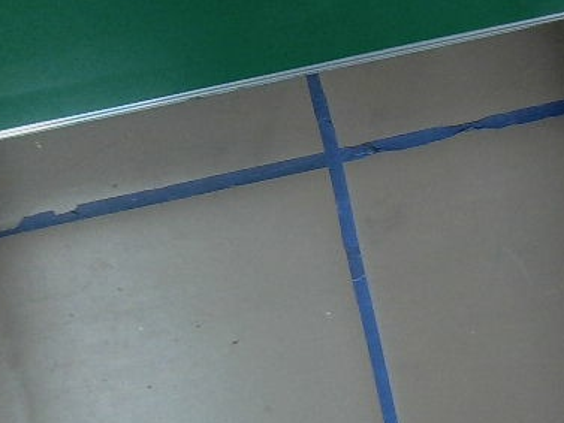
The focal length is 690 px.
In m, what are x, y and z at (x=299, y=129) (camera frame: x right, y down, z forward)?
(0.013, -0.056, 0.480)

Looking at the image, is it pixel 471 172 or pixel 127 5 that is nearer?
pixel 127 5

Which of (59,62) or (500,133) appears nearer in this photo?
(59,62)

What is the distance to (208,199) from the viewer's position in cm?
48.6

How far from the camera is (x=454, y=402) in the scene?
47.1cm

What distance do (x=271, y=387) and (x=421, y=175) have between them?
0.18m

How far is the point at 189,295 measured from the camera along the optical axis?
19.24 inches

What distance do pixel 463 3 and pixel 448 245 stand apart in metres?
0.16

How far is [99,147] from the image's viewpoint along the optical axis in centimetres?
49.3

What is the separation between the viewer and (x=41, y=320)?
49.9 cm

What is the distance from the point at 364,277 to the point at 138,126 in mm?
185

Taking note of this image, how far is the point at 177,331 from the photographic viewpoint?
0.49m

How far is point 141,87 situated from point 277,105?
0.10 metres

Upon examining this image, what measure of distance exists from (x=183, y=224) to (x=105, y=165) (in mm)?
66

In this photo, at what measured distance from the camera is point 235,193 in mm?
485

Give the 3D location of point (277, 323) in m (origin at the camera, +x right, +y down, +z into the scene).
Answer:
(-0.003, 0.078, 0.483)

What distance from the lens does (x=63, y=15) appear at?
0.41 m

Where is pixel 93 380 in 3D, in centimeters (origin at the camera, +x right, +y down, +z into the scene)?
(-13.1, 11.9, 49.6)

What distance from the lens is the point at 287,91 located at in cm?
48.0

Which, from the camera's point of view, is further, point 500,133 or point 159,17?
point 500,133

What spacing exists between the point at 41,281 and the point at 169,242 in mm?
93
